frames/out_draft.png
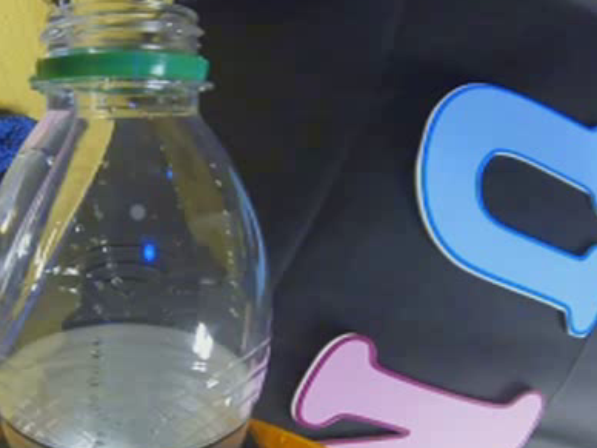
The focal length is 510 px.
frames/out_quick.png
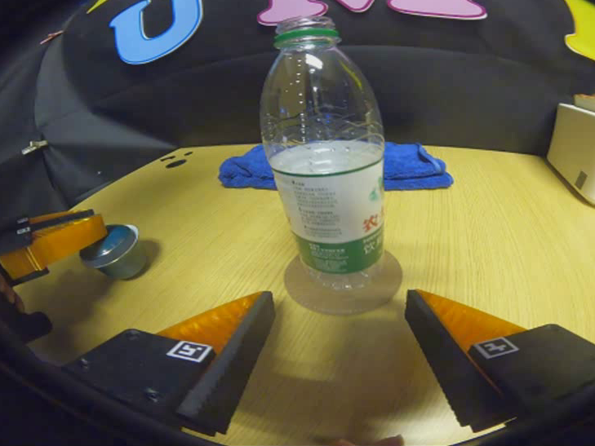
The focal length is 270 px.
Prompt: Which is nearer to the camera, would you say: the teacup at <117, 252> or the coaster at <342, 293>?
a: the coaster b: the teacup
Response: a

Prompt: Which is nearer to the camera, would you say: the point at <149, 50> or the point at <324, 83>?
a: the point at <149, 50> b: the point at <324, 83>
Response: b

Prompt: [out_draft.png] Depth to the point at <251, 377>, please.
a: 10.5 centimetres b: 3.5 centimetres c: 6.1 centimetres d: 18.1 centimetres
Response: a

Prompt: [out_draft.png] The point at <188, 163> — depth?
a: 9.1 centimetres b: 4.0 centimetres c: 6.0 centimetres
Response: a

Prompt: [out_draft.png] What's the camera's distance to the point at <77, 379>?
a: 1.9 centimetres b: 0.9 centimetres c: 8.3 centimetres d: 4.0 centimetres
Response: c

